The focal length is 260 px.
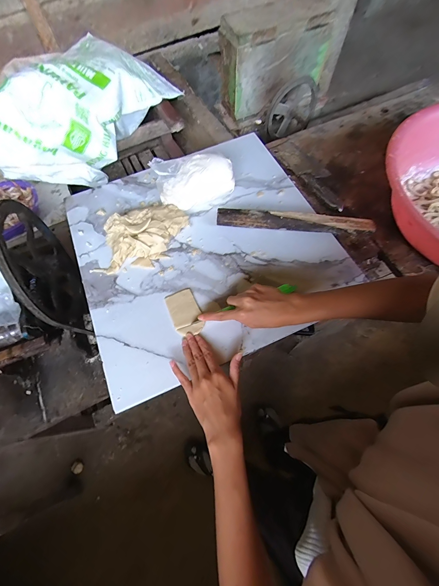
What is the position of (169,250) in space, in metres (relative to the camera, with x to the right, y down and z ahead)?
(-0.102, -0.087, 0.532)

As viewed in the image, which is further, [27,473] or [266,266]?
[27,473]

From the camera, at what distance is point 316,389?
123.5 centimetres

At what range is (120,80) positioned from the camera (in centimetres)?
85.6

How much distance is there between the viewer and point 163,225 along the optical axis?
518 mm

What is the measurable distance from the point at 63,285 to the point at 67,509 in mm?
973

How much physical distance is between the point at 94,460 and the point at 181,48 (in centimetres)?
195.1

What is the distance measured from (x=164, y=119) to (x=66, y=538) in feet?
5.254

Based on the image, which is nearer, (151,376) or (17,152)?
(151,376)

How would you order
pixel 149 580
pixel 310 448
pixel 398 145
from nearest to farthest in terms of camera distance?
pixel 310 448 → pixel 398 145 → pixel 149 580

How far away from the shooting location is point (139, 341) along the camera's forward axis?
0.463 meters

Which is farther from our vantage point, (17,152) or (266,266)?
(17,152)

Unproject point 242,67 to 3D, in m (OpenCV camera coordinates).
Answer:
(0.071, -0.700, 0.810)

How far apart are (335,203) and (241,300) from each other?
33.1 cm

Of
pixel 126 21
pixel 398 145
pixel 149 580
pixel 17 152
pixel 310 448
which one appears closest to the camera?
pixel 310 448

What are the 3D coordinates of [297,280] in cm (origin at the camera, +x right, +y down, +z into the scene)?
(14.6, -2.3, 48.9)

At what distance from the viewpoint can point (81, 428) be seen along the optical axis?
2.910ft

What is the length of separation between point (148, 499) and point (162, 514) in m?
0.084

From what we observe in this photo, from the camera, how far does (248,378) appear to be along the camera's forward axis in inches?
51.17

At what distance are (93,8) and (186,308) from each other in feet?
4.719

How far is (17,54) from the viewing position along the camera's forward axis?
106.7cm

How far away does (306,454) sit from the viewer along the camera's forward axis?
424 millimetres

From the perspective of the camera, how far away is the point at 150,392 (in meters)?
0.424
